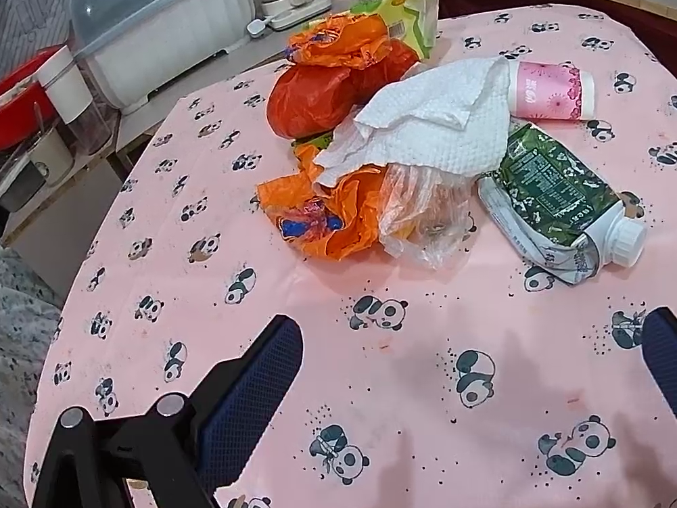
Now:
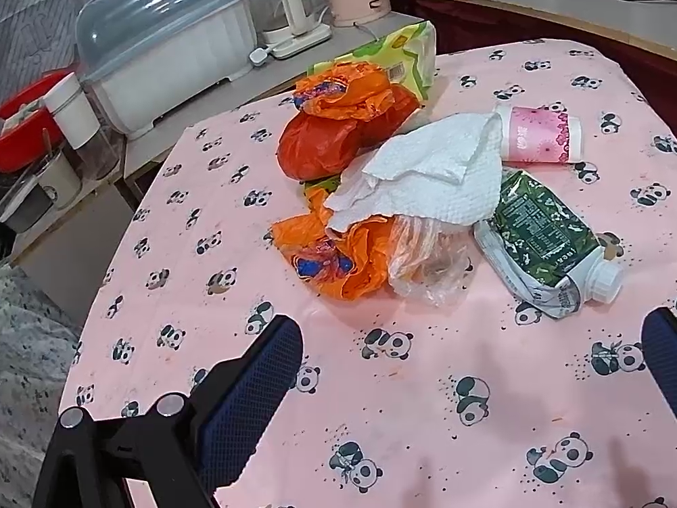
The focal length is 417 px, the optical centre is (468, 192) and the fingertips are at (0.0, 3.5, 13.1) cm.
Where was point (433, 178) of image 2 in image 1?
[432, 123]
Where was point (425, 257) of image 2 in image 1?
[420, 211]
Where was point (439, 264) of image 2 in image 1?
[437, 221]
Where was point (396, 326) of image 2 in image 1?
[389, 293]
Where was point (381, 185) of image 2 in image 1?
[375, 135]
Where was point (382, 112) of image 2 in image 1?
[378, 60]
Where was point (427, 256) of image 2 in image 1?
[423, 209]
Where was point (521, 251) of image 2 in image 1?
[531, 209]
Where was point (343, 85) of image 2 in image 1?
[336, 35]
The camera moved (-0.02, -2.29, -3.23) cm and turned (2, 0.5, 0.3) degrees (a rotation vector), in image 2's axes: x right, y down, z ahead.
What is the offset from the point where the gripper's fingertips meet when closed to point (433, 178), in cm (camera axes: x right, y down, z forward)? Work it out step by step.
Match in image 1: (432, 123)
Lens distortion: small
Without the rotation = (432, 123) rotated by (-2, -0.5, -0.3) degrees = (428, 138)
Disparity in y = 138 − 178 = -40 px
Pixels from centre = 138 − 192 = -54 px
Depth = (focal length × move down − pixels from centre × move ahead) / disparity = (417 × (-2.29) − (-54) × (-3.23)) / (-40) = (-954.93 − 174.42) / (-40) = -1129.35 / (-40) = 28.2 cm
Right of the camera = (x − centre x) × depth / focal length = (433 − 468) × 28.2 / 417 = -2.4 cm
Down from the camera = (y − centre y) × depth / focal length = (178 − 192) × 28.2 / 417 = -0.9 cm
Offset = (right, down, depth) − fingertips = (-2.4, -0.9, 28.2) − (0.0, 3.5, 13.1) = (-2.4, -4.4, 15.1) cm
Between the fingers? no
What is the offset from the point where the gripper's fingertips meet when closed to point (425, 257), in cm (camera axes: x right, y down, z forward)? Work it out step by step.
Match in image 1: (420, 211)
Lens distortion: small
Without the rotation = (420, 211) rotated by (-2, -0.5, -0.3) degrees = (416, 226)
Disparity in y = 226 − 257 = -31 px
Pixels from centre = 226 − 192 = 34 px
Depth = (focal length × move down − pixels from centre × move ahead) / disparity = (417 × (-2.29) − 34 × (-3.23)) / (-31) = (-954.93 − (-109.82)) / (-31) = -845.11 / (-31) = 27.3 cm
Right of the camera = (x − centre x) × depth / focal length = (425 − 468) × 27.3 / 417 = -2.8 cm
Down from the camera = (y − centre y) × depth / focal length = (257 − 192) × 27.3 / 417 = 4.3 cm
Offset = (right, down, depth) − fingertips = (-2.8, 4.3, 27.3) − (0.0, 3.5, 13.1) = (-2.8, 0.8, 14.2) cm
Between the fingers? no
